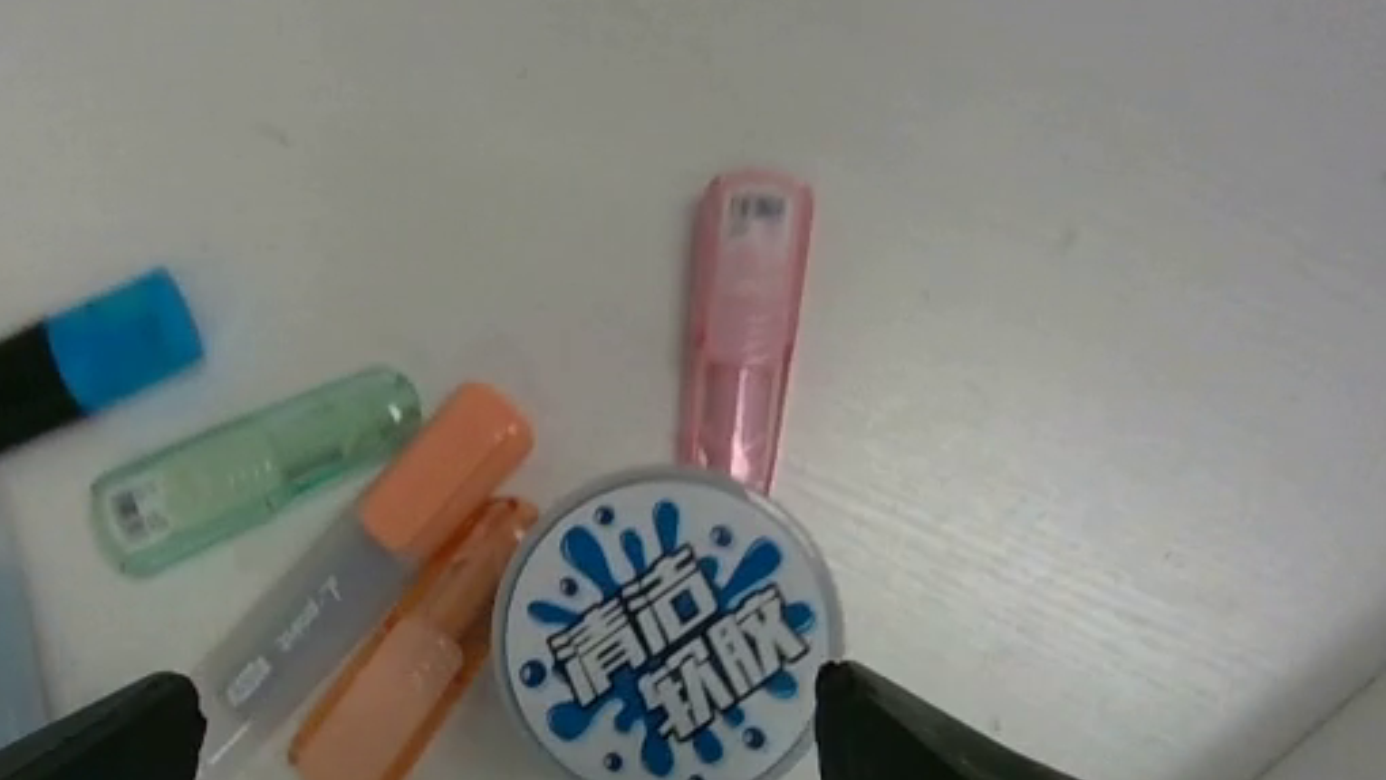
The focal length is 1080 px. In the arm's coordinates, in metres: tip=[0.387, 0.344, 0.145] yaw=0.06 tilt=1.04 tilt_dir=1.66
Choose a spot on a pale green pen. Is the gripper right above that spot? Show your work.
Pale green pen: pixel (186, 498)
Spot straight below the gripper: (529, 701)
Gap right in the image ≈ -0.087 m
Gap up in the image ≈ 0.050 m
Image right, in the arm's axes = (cos(yaw), sin(yaw)) = (cos(0.06), sin(0.06)) = (0.998, 0.060)
Image up, in the arm's axes = (-sin(yaw), cos(yaw)) = (-0.060, 0.998)
Move = gap right * image right + gap up * image up = -0.087 * (0.998, 0.060) + 0.050 * (-0.060, 0.998) = (-0.090, 0.045) m
New position = tip + move = (0.387, 0.344) + (-0.090, 0.045) = (0.297, 0.389) m
Distance to move = sqrt((-0.090)^2 + 0.045^2) = 0.101 m
Lined up (within 0.02 m)? 0.101 >= 0.02, so no
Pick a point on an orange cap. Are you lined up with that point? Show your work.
Orange cap: pixel (474, 438)
Spot straight below the gripper: (529, 701)
Gap right in the image ≈ -0.016 m
Gap up in the image ≈ 0.062 m
Image right, in the arm's axes = (cos(yaw), sin(yaw)) = (cos(0.06), sin(0.06)) = (0.998, 0.060)
Image up, in the arm's axes = (-sin(yaw), cos(yaw)) = (-0.060, 0.998)
Move = gap right * image right + gap up * image up = -0.016 * (0.998, 0.060) + 0.062 * (-0.060, 0.998) = (-0.020, 0.061) m
New position = tip + move = (0.387, 0.344) + (-0.020, 0.061) = (0.367, 0.405) m
Distance to move = sqrt((-0.020)^2 + 0.061^2) = 0.064 m
Lined up (within 0.02 m)? 0.064 >= 0.02, so no
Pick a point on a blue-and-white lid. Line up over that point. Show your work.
Blue-and-white lid: pixel (667, 615)
Spot straight below the gripper: (529, 701)
Gap right in the image ≈ 0.025 m
Gap up in the image ≈ 0.015 m
Image right, in the arm's axes = (cos(yaw), sin(yaw)) = (cos(0.06), sin(0.06)) = (0.998, 0.060)
Image up, in the arm's axes = (-sin(yaw), cos(yaw)) = (-0.060, 0.998)
Move = gap right * image right + gap up * image up = 0.025 * (0.998, 0.060) + 0.015 * (-0.060, 0.998) = (0.024, 0.016) m
New position = tip + move = (0.387, 0.344) + (0.024, 0.016) = (0.411, 0.360) m
Distance to move = sqrt(0.024^2 + 0.016^2) = 0.029 m
Lined up before moving (within 0.02 m)? 0.029 >= 0.02, so no
